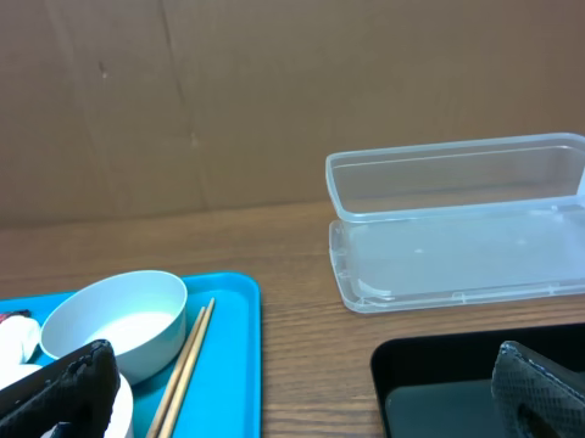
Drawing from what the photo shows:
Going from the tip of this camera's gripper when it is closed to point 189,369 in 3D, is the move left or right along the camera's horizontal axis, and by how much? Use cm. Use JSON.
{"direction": "left", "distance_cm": 8.9}

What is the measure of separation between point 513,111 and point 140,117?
55.9 centimetres

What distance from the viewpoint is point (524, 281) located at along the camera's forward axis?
1.291 ft

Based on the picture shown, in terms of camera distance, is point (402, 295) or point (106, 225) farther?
point (106, 225)

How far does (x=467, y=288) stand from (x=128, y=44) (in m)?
0.527

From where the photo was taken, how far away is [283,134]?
1.972ft

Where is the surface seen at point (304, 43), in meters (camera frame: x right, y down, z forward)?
(0.016, -0.242, 0.542)

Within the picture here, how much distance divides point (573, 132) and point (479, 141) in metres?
0.237

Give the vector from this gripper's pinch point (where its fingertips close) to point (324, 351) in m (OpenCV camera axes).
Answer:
(0.026, 0.082, 0.254)

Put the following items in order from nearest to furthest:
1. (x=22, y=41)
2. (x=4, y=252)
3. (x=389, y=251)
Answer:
(x=389, y=251) < (x=22, y=41) < (x=4, y=252)

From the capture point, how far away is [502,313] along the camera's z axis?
1.198ft

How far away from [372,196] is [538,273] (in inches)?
8.09

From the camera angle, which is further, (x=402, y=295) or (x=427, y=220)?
(x=402, y=295)

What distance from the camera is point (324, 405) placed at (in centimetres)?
29.8

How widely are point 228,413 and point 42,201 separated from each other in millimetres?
534

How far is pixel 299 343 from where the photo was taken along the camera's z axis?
36.0 centimetres

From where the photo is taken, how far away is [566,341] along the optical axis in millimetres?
287

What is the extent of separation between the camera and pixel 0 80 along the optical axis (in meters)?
0.565

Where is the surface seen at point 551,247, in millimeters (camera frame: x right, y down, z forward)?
(253, 28, 377)

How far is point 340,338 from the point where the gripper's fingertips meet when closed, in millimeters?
278

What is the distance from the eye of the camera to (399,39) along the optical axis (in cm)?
53.9

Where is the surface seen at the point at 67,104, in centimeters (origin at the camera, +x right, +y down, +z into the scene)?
(-32.6, -16.7, 57.9)

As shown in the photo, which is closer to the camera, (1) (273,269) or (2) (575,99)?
(1) (273,269)

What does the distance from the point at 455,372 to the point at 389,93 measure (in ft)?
1.341

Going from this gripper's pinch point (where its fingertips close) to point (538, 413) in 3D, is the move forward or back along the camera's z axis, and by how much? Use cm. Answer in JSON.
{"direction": "back", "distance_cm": 1.8}

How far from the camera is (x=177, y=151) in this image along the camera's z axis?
612mm

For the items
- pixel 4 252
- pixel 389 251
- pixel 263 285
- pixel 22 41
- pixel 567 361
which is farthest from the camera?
pixel 4 252
